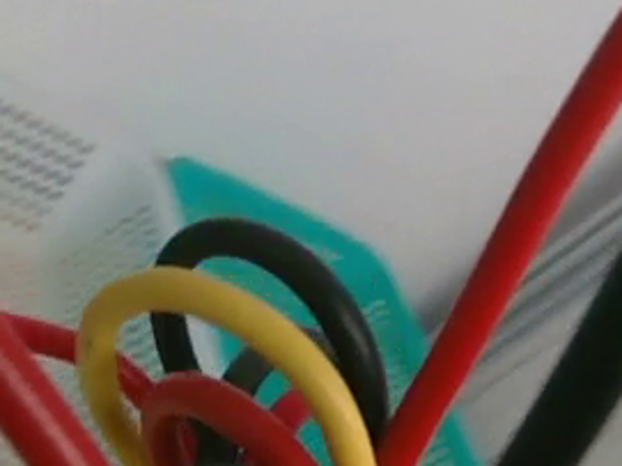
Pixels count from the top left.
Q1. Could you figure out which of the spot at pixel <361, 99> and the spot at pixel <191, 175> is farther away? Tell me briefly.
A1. The spot at pixel <361, 99> is deeper.

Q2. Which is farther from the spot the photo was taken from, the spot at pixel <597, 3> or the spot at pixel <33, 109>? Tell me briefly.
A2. Farther: the spot at pixel <597, 3>

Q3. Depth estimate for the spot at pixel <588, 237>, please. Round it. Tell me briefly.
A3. The spot at pixel <588, 237> sits about 93 cm away.

